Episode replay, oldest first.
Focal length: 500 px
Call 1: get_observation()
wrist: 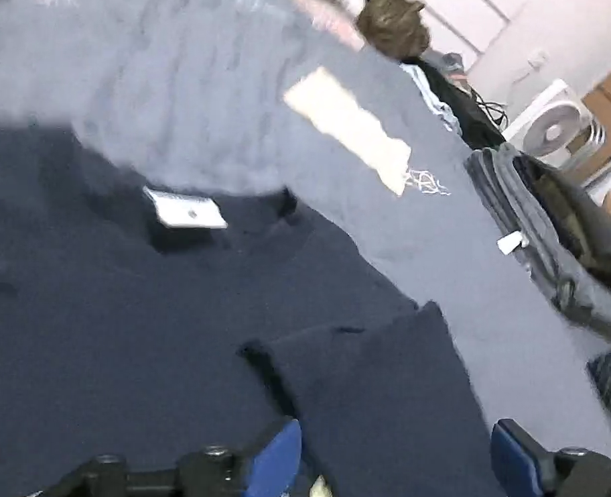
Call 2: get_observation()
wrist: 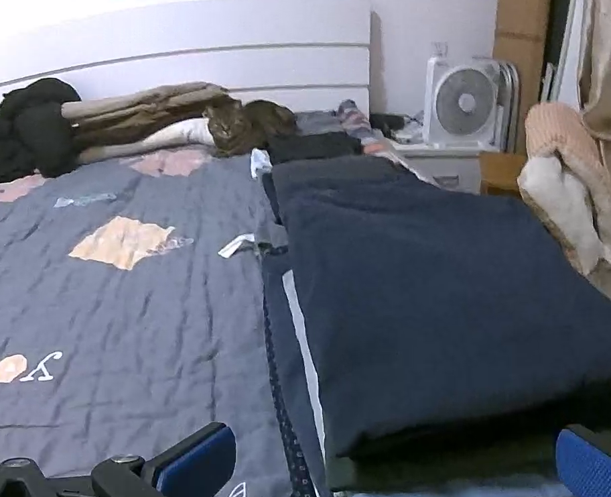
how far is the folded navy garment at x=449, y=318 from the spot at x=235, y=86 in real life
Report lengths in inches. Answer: 62.8
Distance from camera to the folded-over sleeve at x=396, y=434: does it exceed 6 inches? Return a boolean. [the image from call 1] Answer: true
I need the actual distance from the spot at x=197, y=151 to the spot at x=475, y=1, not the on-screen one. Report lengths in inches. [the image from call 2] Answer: 50.7
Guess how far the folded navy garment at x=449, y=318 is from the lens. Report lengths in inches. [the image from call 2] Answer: 13.5
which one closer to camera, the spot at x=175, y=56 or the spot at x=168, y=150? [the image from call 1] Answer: spot at x=168, y=150
